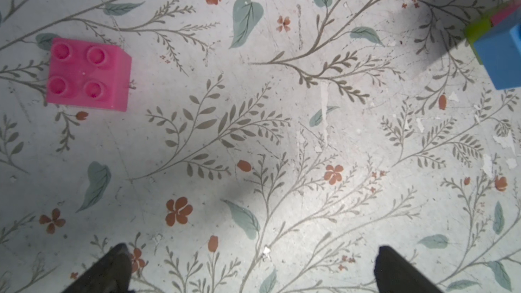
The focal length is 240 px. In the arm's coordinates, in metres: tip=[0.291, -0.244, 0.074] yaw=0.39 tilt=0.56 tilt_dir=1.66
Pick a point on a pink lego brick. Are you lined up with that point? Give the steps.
Pink lego brick: pixel (90, 67)
Going straight down, the gripper lands at: (244, 214)
Gap right in the picture: about -0.082 m
Gap up in the picture: about 0.080 m
Picture right, in the arm's axes = (cos(yaw), sin(yaw)) = (cos(0.39), sin(0.39)) = (0.925, 0.380)
Picture up, in the arm's axes = (-sin(yaw), cos(yaw)) = (-0.380, 0.925)
Move = gap right * picture right + gap up * picture up = -0.082 * (0.925, 0.380) + 0.080 * (-0.380, 0.925) = (-0.106, 0.043) m
New position = tip + move = (0.291, -0.244) + (-0.106, 0.043) = (0.185, -0.201) m
Length of the move = sqrt((-0.106)^2 + 0.043^2) = 0.114 m
Lined up (within 0.02 m)? 0.114 >= 0.02, so no
